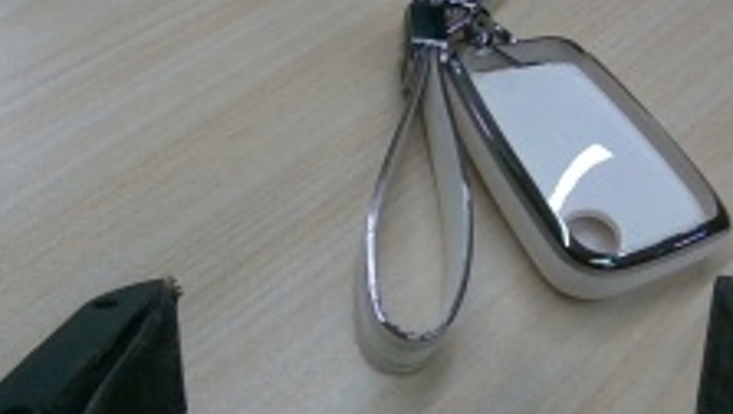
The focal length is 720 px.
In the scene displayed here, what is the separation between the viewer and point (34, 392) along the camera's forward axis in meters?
0.068

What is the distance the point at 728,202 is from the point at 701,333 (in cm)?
3.7

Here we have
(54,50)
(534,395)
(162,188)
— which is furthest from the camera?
(54,50)

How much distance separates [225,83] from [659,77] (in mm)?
112

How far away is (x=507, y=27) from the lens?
197mm

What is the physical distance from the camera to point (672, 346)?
144mm

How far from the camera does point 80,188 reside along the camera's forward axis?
0.535ft

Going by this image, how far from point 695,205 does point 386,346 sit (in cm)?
7.3

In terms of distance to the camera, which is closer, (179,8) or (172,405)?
(172,405)

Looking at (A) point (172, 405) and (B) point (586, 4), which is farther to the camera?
(B) point (586, 4)

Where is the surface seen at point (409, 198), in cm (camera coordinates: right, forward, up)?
(1.0, 16.4, 0.2)

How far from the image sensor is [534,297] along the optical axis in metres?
0.150

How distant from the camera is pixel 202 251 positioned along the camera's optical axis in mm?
154

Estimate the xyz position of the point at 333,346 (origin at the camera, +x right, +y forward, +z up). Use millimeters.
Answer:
(-7, 142, -28)

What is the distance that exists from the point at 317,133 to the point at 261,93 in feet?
0.062

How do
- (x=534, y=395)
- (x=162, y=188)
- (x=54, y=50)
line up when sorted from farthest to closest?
(x=54, y=50), (x=162, y=188), (x=534, y=395)

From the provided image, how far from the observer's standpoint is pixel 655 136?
16.1cm

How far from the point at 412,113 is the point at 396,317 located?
48mm

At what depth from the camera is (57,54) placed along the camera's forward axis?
186 mm

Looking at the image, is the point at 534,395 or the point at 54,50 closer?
the point at 534,395

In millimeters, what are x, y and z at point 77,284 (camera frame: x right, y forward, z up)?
(-60, 149, -16)

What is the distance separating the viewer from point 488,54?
0.173 m
